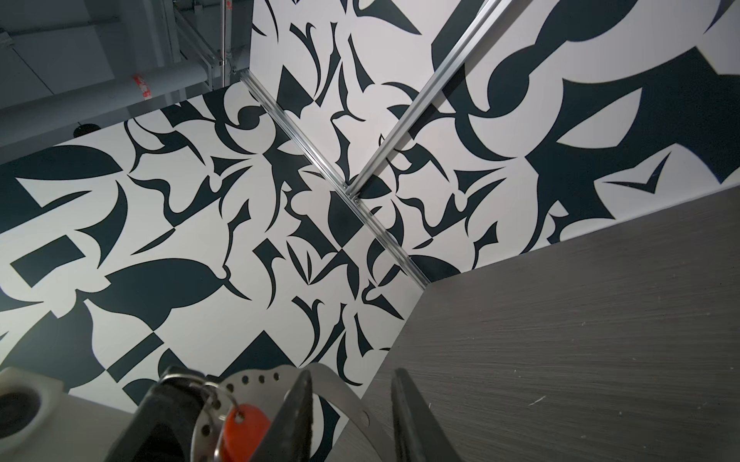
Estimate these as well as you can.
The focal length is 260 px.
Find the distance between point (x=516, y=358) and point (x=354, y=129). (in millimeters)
Approximately 625 millimeters.
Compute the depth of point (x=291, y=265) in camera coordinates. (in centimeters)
Approximately 74.3 centimeters.
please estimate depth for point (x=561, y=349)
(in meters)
Approximately 0.361 meters.
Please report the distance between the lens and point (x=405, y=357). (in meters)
Approximately 0.652 meters.
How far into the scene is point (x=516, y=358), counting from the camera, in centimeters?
Approximately 40.7 centimeters.
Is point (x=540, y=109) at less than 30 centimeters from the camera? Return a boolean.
False
